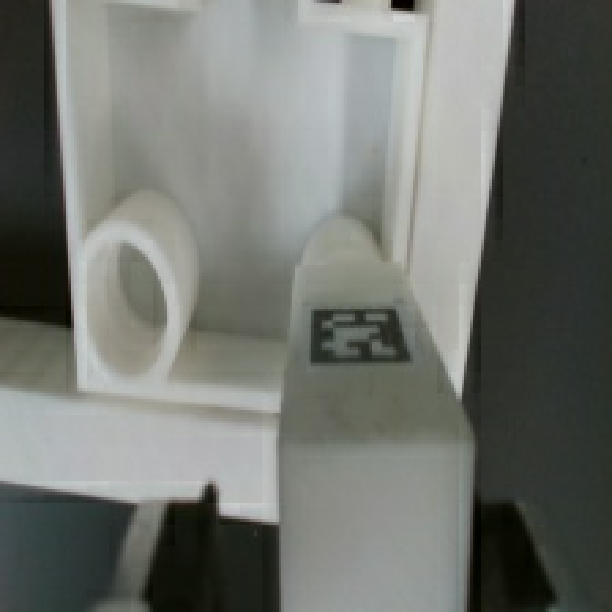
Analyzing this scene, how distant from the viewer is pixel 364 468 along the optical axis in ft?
0.23

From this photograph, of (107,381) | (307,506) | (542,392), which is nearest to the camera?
(307,506)

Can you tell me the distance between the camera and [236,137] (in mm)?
153

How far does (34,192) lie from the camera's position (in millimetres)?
156

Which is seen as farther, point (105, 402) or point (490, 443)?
point (490, 443)

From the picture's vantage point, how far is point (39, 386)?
0.14m

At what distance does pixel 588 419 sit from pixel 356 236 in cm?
10.9

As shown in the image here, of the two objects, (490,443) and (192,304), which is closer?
(192,304)

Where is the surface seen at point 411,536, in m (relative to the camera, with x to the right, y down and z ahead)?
(0.017, 0.022, 0.072)

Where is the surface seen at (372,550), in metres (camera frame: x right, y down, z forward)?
(0.010, 0.023, 0.072)

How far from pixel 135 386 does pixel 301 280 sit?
0.200 ft

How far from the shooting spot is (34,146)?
153 mm

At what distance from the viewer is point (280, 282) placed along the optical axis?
0.16 metres

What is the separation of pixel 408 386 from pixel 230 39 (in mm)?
99

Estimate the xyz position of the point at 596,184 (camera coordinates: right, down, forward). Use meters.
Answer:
(0.104, -0.024, 0.157)

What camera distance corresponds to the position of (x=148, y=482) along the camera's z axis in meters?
0.15

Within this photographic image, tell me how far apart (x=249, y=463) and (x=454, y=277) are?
0.08m

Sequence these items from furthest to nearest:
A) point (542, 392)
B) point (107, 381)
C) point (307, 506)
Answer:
point (542, 392)
point (107, 381)
point (307, 506)

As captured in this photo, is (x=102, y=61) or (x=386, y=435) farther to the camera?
(x=102, y=61)

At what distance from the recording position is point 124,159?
6.07 inches

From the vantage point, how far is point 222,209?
158mm

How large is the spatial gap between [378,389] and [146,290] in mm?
111

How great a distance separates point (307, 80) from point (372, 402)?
0.296 feet
